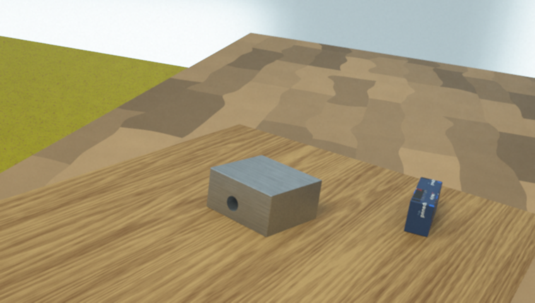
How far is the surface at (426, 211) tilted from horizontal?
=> 90°
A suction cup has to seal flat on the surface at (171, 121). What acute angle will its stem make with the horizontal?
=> 90°
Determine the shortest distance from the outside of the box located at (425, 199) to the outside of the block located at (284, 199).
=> 7 centimetres
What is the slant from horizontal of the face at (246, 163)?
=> 0°
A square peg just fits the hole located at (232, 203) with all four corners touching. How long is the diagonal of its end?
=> 1 centimetre
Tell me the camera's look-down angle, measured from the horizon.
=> 19°
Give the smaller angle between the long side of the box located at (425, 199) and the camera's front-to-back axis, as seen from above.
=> 18°
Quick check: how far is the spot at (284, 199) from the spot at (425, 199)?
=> 11 centimetres
